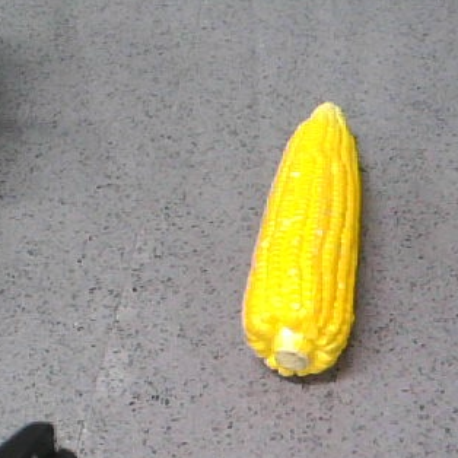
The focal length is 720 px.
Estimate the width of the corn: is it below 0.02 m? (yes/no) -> no
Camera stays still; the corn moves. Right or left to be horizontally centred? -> left
